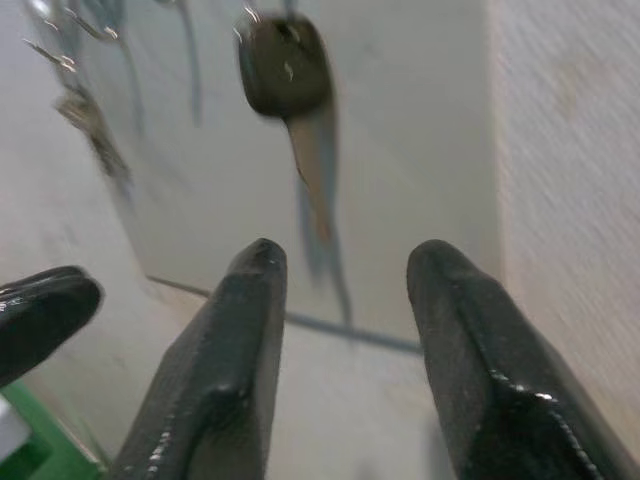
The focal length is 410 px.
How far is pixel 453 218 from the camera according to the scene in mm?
131

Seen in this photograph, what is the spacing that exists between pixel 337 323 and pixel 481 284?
0.123m

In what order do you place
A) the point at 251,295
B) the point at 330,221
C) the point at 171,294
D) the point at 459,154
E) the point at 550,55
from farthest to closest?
the point at 171,294, the point at 330,221, the point at 459,154, the point at 550,55, the point at 251,295

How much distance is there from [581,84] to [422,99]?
0.040m

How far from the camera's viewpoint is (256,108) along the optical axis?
128 millimetres

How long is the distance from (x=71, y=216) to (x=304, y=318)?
299 mm

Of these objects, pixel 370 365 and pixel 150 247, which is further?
pixel 150 247

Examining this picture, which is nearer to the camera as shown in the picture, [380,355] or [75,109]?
[380,355]

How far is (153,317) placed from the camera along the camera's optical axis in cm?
35.1

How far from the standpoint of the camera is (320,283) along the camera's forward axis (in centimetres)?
18.6

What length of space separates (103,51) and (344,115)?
16.4 centimetres

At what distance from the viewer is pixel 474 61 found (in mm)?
109

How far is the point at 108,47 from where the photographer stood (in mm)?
217

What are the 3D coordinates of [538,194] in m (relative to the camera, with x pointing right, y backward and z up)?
(0.061, -0.114, 0.012)

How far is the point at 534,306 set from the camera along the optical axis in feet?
0.421

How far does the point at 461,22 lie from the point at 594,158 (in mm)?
49

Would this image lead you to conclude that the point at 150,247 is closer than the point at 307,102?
No

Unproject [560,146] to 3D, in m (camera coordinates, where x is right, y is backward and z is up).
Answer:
(0.063, -0.106, 0.023)

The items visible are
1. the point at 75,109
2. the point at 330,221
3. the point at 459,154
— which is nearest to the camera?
the point at 459,154

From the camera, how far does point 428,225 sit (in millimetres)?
137

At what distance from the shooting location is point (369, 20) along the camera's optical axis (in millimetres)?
121

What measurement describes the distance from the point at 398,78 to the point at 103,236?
0.311 m

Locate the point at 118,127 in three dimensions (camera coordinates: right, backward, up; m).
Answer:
(-0.124, -0.247, 0.066)
